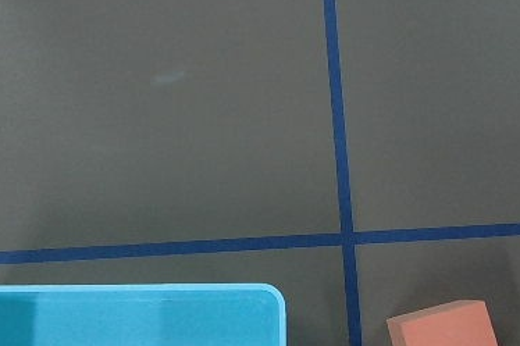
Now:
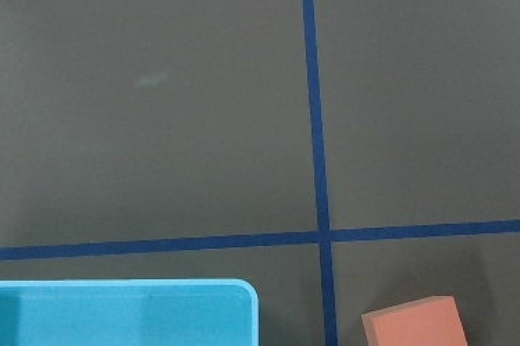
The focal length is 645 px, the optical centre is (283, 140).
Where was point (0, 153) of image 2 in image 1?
[14, 153]
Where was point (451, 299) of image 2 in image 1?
[482, 303]
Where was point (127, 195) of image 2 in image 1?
[144, 196]
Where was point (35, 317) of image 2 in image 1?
[51, 322]
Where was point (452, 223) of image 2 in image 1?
[479, 224]
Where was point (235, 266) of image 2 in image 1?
[256, 269]
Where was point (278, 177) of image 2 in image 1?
[300, 177]
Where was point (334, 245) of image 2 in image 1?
[357, 247]
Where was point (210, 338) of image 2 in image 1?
[231, 343]
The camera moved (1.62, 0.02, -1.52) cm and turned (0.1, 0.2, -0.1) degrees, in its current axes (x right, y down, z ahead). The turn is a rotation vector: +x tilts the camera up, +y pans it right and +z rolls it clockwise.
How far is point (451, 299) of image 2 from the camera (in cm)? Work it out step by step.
Same point in image 1: (482, 303)
Lens distortion: small
Without the rotation = (482, 303) rotated by (-0.1, -0.2, 0.1) degrees = (479, 304)
Parallax in x = 479 - 451 = 28 px
Pixels from centre = 479 - 283 = 196 px
Depth = (focal length * move right - pixels from centre * move ahead) / parallax = (645 * 1.62 - 196 * (-1.52)) / 28 = (1044.9 - (-297.92)) / 28 = 1342.82 / 28 = 48.0 cm
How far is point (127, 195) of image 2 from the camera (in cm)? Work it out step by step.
Same point in image 1: (144, 196)
Lens distortion: small
Without the rotation = (144, 196) rotated by (-0.1, -0.2, 0.1) degrees = (142, 197)
Parallax in x = 142 - 127 = 15 px
Pixels from centre = 142 - 283 = -141 px
Depth = (focal length * move right - pixels from centre * move ahead) / parallax = (645 * 1.62 - (-141) * (-1.52)) / 15 = (1044.9 - 214.32) / 15 = 830.58 / 15 = 55.4 cm
